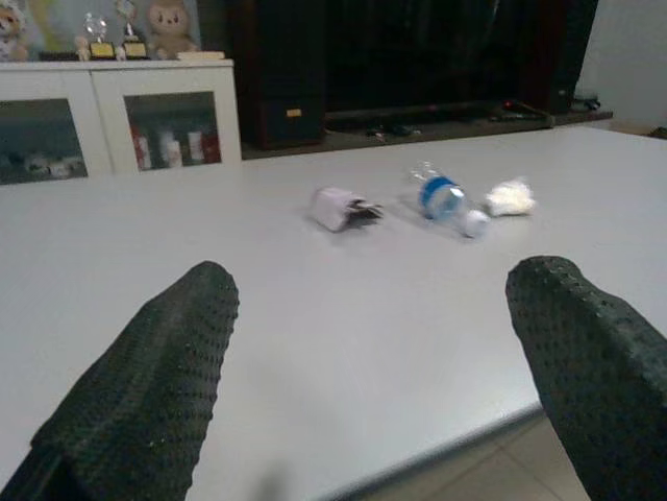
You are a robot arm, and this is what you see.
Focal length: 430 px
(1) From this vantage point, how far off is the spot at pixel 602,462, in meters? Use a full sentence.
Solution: The estimated depth of the spot at pixel 602,462 from the camera is 0.068 meters.
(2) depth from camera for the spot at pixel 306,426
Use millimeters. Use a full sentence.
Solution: The spot at pixel 306,426 sits 255 millimeters from the camera.
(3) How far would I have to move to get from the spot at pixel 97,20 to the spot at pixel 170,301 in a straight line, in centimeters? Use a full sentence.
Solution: The segment joining the spot at pixel 97,20 and the spot at pixel 170,301 has a length of 149.1 centimeters.
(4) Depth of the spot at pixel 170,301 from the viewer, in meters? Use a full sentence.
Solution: In camera coordinates, the spot at pixel 170,301 has a depth of 0.077 meters.
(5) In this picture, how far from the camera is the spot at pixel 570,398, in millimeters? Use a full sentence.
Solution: The distance between the lens and the spot at pixel 570,398 is 76 millimeters.
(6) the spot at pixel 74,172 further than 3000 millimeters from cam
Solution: no
